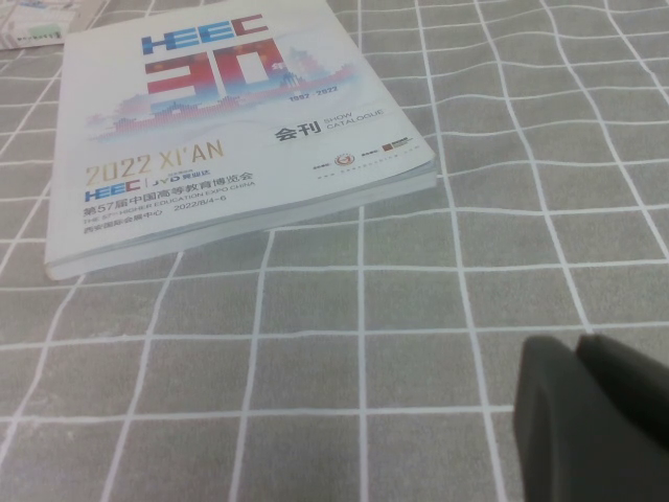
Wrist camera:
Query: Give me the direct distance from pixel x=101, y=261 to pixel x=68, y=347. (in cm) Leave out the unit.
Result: 5.1
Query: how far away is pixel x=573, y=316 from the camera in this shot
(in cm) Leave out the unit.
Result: 25.8
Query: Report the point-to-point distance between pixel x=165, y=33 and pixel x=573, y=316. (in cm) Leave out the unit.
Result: 35.0
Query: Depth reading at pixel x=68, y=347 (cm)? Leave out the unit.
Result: 27.9
